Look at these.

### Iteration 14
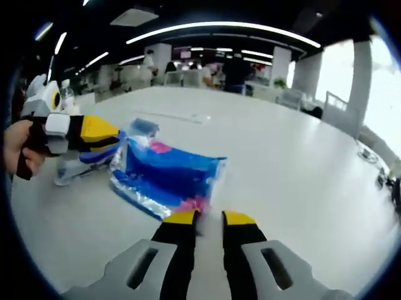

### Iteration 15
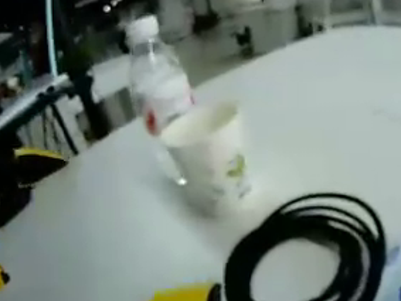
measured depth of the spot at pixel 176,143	25 cm
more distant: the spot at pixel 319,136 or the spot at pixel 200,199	the spot at pixel 319,136
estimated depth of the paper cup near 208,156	22 cm
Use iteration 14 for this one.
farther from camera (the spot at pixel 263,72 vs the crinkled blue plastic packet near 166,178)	the spot at pixel 263,72
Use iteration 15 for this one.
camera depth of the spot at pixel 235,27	463 cm
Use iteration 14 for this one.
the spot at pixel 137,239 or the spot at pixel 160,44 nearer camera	the spot at pixel 137,239
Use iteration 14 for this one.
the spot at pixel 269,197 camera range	14 cm
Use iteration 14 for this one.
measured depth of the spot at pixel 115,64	345 cm
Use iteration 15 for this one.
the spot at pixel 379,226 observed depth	17 cm
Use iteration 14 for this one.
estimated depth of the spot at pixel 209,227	11 cm
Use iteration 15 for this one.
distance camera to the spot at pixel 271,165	30 cm
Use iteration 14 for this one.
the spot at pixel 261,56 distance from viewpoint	396 cm
